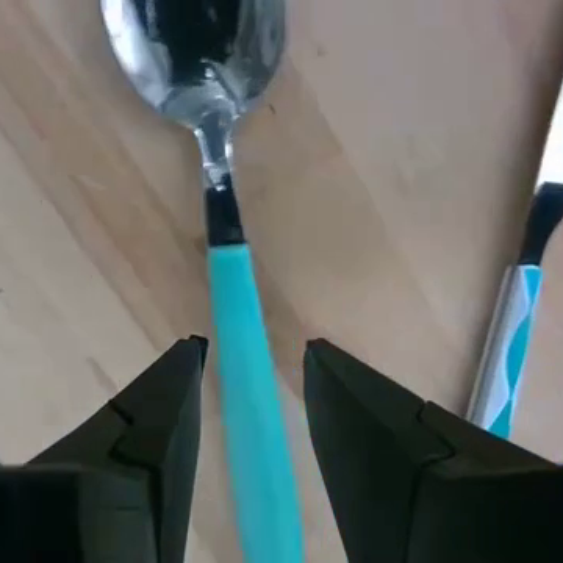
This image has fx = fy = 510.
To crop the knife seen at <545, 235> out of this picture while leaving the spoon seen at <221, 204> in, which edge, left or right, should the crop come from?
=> right
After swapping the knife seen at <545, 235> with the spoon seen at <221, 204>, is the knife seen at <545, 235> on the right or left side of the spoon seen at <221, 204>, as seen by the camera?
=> left
